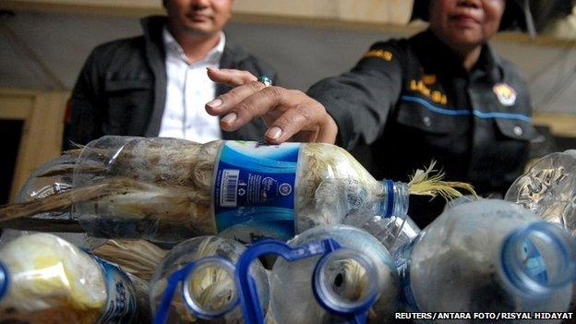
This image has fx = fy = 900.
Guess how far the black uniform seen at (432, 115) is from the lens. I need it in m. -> 1.57 m
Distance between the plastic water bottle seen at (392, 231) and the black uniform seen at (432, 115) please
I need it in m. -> 0.59 m
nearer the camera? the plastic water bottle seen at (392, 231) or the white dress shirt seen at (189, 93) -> the plastic water bottle
